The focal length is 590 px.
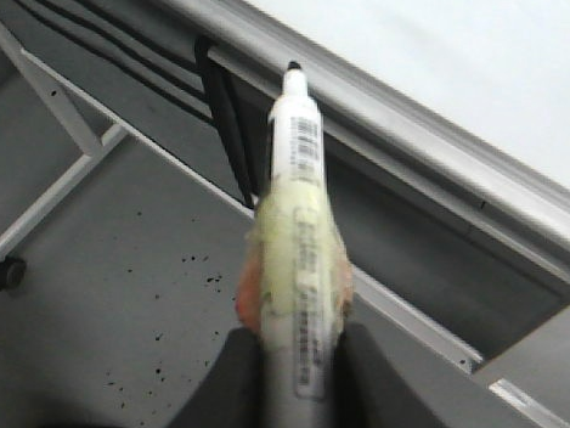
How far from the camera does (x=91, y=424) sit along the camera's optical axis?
1.031 meters

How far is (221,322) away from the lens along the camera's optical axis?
108.9 centimetres

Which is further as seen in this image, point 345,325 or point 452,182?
point 452,182

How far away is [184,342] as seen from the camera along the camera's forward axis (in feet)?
3.545

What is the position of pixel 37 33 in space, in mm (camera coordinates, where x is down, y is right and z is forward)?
(-200, -274, 672)

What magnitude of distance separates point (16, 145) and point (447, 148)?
119.3cm

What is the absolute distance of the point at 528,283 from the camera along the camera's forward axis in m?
0.396

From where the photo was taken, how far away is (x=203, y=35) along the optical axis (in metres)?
0.423

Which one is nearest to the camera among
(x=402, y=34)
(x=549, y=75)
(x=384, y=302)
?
(x=549, y=75)

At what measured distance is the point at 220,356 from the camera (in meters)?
0.101

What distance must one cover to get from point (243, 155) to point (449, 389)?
25.40 inches

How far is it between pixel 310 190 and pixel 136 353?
1.018m

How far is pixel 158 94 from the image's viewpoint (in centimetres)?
55.8

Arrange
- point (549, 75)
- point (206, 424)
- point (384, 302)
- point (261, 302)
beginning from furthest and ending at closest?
point (384, 302) → point (549, 75) → point (261, 302) → point (206, 424)

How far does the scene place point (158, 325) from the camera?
1098mm

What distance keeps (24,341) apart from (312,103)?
43.06 inches

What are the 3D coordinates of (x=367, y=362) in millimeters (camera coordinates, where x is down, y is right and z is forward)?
(24, 14, 97)

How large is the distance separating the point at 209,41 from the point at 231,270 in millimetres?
739

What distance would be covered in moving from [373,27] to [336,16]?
1.9cm

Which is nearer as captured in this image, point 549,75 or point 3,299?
point 549,75

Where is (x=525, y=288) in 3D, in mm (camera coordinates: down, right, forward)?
(51, 164, 404)

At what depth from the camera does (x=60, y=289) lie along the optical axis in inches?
44.83

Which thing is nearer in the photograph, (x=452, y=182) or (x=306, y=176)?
(x=306, y=176)
